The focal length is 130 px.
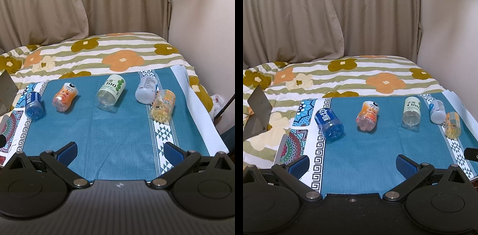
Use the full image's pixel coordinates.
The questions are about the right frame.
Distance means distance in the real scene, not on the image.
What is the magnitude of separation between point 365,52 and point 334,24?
0.533m

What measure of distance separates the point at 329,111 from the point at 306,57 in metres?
1.330

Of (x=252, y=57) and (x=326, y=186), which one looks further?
(x=252, y=57)

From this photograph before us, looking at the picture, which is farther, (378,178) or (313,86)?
(313,86)

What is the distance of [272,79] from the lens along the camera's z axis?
3.673 ft

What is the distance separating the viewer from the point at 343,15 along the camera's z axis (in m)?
1.134

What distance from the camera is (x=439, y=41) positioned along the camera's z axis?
3.293ft

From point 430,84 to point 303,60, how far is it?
4.595 feet

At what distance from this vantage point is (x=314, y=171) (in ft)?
1.073

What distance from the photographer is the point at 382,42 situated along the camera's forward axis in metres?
1.426

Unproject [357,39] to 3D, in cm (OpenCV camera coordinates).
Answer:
(-2.1, -90.0, 137.6)

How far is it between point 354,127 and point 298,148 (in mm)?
190

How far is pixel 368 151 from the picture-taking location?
37.6 centimetres

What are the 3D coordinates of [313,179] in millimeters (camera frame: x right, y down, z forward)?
(-123, 161, 311)

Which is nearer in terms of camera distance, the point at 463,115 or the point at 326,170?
the point at 326,170

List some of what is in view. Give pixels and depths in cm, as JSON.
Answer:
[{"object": "grey folded stand", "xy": [258, 112], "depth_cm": 59.8}, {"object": "teal cloth", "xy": [364, 153], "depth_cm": 37.0}, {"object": "flowered quilt", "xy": [337, 78], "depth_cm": 104.5}]

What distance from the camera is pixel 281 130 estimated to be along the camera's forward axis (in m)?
0.665

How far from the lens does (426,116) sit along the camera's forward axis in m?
0.476
